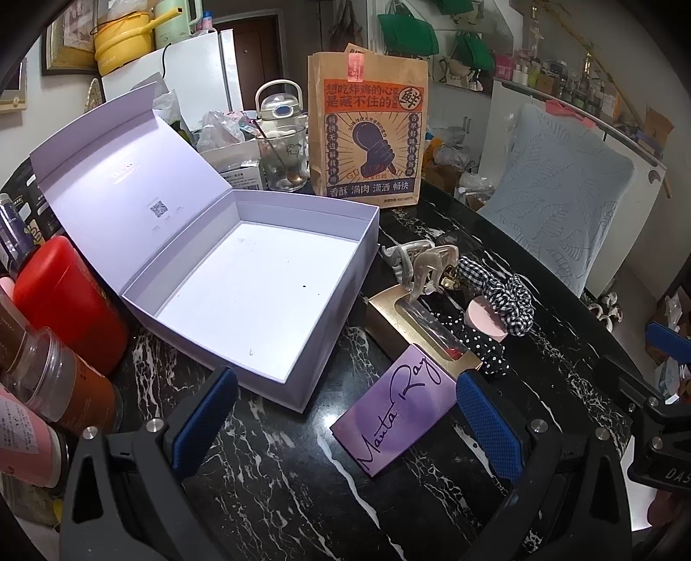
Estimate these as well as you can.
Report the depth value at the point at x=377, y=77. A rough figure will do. 24 centimeters.
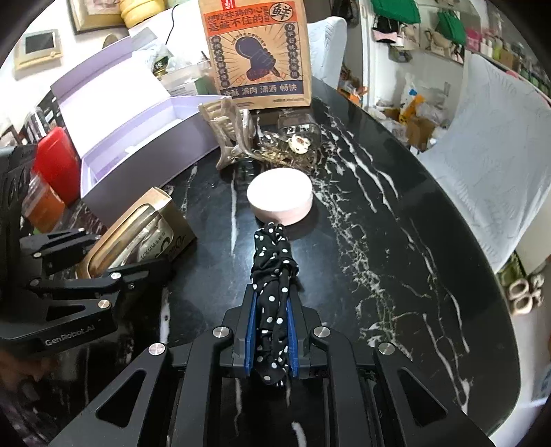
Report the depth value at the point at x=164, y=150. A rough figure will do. 20 centimeters.
